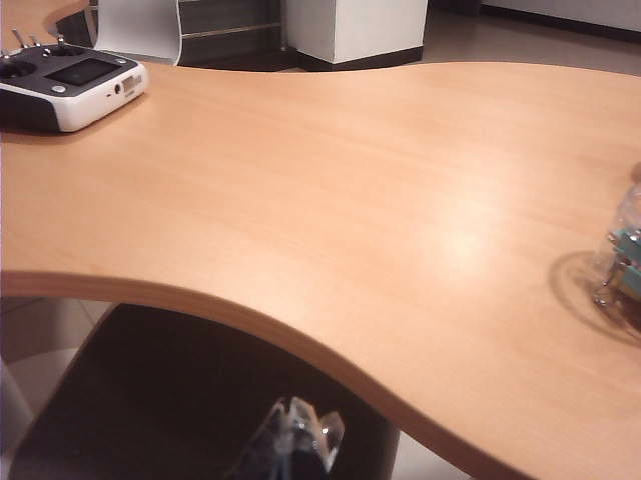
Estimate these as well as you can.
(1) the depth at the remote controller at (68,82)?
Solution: Maybe 49.4 cm.
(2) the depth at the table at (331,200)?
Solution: Maybe 39.8 cm.
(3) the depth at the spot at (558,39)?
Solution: Maybe 396.1 cm.
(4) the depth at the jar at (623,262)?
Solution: Maybe 29.9 cm.
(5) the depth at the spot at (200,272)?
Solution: Maybe 31.6 cm.
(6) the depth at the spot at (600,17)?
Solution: Maybe 405.4 cm.
